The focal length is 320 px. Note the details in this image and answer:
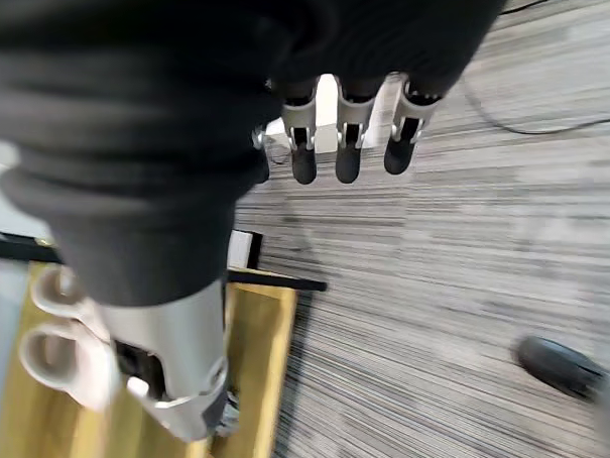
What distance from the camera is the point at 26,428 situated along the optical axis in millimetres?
521

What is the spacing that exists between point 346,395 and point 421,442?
17.3 cm

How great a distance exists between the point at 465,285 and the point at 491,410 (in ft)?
0.71

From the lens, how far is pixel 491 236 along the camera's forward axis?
0.62 metres

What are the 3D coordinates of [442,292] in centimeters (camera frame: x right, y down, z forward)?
(27.6, 12.8, 65.0)

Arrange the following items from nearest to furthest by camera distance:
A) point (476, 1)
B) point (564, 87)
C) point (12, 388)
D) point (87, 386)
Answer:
point (476, 1) < point (87, 386) < point (12, 388) < point (564, 87)

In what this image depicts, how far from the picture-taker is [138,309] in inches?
2.34

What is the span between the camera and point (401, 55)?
7.2 centimetres

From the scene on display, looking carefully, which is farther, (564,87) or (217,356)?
(564,87)

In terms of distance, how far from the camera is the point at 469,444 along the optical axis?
56.4 centimetres

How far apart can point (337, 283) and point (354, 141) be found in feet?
2.18

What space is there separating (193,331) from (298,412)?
836 millimetres

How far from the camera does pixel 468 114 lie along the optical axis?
0.69m

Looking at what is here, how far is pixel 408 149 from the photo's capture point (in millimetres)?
172

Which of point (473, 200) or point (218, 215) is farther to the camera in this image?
point (473, 200)

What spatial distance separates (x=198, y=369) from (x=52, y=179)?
5.0 cm

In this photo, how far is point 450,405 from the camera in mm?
595

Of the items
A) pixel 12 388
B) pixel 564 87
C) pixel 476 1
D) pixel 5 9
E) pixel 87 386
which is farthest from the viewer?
pixel 564 87

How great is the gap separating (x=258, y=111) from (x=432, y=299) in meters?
0.68

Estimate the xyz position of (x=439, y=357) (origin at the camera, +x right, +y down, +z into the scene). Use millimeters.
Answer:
(262, 252, 624)

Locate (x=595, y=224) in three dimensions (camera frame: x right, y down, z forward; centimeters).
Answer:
(47.0, -0.7, 53.6)

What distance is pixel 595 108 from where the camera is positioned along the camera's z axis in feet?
1.86

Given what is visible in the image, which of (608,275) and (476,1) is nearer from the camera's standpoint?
(476,1)
